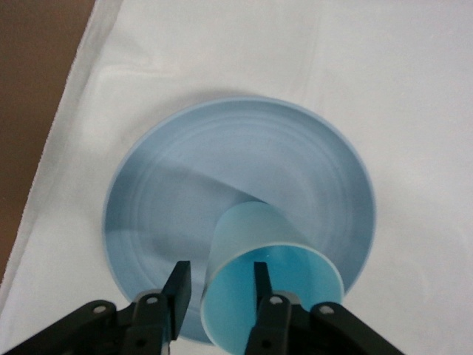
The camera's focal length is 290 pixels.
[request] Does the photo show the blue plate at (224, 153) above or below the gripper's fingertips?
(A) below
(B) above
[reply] B
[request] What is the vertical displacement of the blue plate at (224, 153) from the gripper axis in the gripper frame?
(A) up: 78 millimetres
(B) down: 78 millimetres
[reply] A
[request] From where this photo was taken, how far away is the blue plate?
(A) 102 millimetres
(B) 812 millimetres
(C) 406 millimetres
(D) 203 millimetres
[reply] D
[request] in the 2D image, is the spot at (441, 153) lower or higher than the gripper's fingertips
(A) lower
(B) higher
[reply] B
